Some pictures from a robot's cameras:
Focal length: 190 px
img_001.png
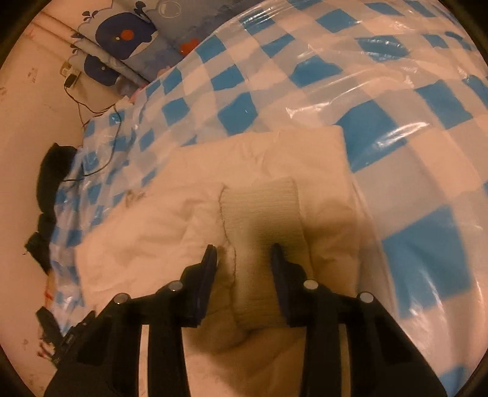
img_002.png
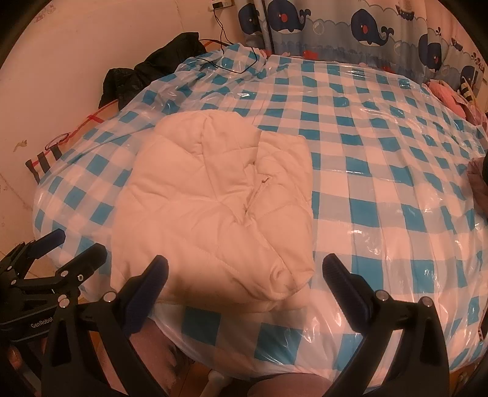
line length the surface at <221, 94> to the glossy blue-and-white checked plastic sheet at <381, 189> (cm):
59.6
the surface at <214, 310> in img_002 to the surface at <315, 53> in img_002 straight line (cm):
114.3
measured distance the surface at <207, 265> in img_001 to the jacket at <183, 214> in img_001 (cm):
6.4
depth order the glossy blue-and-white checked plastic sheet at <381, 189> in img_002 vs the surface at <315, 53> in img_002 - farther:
surface at <315, 53> in img_002
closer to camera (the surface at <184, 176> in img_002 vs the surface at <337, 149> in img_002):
surface at <184, 176> in img_002
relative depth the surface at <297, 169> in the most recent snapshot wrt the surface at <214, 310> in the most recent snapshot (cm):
4.7
